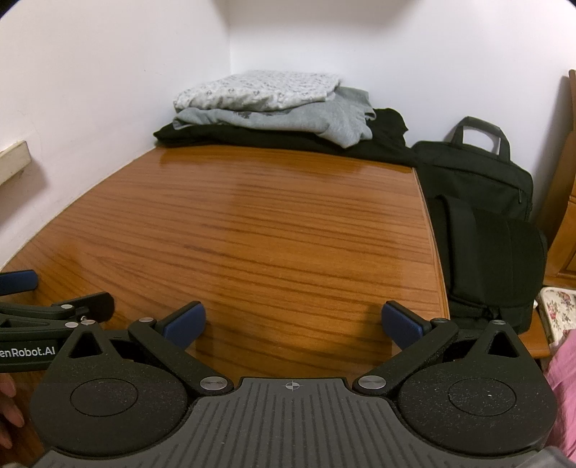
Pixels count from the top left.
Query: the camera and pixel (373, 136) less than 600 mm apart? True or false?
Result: True
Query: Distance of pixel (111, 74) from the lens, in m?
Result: About 0.270 m
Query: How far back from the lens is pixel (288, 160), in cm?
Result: About 32.8 cm
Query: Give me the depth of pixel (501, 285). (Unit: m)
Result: About 0.329 m
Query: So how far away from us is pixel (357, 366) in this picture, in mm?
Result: About 127 mm
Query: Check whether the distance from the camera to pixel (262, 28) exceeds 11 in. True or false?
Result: True
